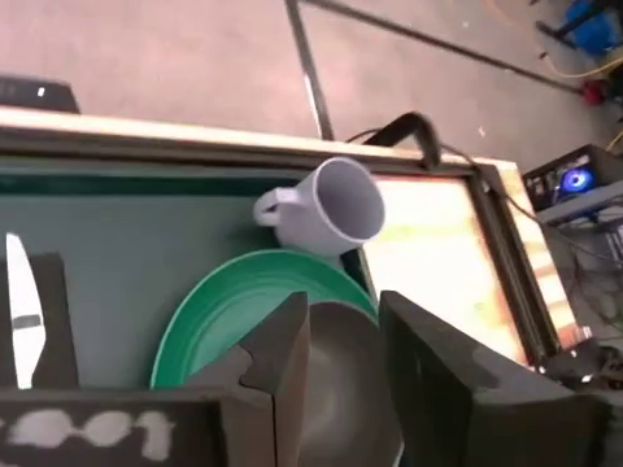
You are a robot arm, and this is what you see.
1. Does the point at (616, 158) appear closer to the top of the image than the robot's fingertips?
Yes.
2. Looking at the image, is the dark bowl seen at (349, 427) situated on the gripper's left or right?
I'd say right.
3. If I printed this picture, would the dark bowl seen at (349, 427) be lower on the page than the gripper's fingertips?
Yes.
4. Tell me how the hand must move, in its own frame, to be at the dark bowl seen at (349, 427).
Go 2.4 cm to the right, 22.7 cm down and 19.4 cm forward.
